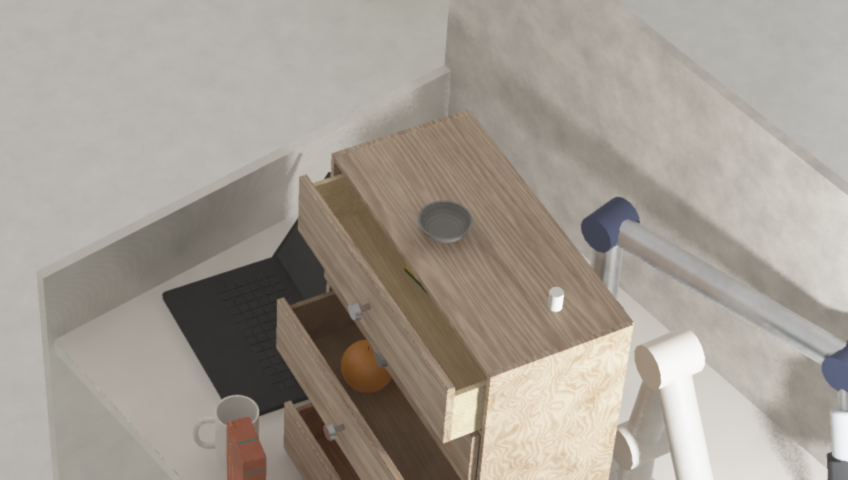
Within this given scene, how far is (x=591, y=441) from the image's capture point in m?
3.775

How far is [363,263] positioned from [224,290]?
83.2 centimetres

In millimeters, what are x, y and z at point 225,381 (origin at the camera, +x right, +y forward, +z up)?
(-334, 4340, -238)

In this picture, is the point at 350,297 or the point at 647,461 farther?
the point at 647,461

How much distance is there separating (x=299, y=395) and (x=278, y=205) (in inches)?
16.58

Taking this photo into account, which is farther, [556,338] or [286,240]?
[286,240]

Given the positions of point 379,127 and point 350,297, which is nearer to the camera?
point 350,297

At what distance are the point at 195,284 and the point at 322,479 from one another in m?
0.542

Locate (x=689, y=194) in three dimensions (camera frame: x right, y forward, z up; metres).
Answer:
(0.438, 4.262, 0.075)

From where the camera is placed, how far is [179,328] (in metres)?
4.435

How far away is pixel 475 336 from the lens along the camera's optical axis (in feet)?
11.793

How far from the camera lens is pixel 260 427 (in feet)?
14.073

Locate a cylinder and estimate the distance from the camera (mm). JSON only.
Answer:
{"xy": [555, 299], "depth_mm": 3618}

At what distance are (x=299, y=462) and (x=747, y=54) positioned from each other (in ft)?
8.354

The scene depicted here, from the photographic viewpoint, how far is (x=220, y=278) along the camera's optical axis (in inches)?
177.40

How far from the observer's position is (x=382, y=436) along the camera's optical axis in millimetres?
3947

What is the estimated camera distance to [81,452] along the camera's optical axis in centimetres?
465.3

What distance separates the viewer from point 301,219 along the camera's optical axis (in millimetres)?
3866
